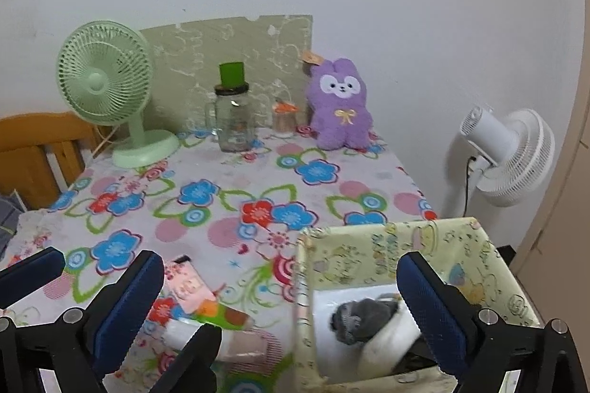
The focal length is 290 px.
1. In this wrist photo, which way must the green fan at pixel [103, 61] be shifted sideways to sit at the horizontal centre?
right
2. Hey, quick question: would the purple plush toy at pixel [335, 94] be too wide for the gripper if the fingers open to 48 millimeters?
yep
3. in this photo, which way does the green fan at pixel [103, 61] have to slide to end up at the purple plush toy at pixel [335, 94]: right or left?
right
